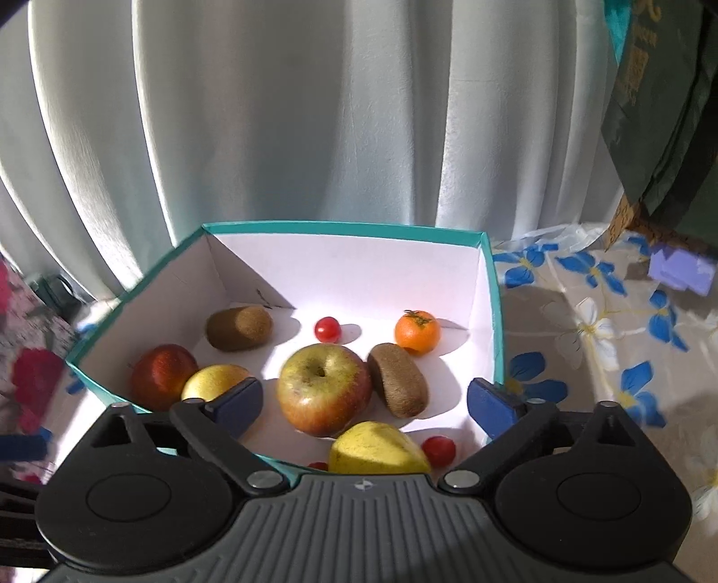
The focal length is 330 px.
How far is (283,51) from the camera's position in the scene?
268 millimetres

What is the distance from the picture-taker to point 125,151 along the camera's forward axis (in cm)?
28.9

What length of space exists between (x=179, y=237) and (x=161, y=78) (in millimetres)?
196

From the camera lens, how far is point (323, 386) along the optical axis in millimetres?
217

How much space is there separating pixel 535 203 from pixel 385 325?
0.899ft

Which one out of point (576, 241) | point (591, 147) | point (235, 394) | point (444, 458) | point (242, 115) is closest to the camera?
point (235, 394)

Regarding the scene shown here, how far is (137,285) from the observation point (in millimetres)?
250

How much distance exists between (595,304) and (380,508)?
0.39 m

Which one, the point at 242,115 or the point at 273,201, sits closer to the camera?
the point at 242,115

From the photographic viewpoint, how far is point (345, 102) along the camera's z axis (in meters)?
0.32

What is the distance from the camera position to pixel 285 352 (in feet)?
1.05

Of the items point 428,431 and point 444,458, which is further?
point 428,431

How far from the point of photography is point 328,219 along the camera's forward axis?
0.42 m

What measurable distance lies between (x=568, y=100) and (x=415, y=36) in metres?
0.21

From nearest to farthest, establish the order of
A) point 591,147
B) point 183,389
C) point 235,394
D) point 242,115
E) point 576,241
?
point 235,394 → point 183,389 → point 242,115 → point 591,147 → point 576,241

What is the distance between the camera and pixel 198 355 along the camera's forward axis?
0.32 m

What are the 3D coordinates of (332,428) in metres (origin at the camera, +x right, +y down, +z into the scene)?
(-0.021, 0.087, 0.216)

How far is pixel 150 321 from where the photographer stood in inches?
10.54

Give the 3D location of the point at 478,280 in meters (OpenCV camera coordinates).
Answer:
(0.099, -0.018, 0.277)

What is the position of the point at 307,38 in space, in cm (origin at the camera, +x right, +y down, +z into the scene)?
(-5.7, -27.2, 26.4)

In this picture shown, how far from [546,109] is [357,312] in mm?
333

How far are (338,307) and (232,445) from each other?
0.28 meters

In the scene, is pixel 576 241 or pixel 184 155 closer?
pixel 184 155
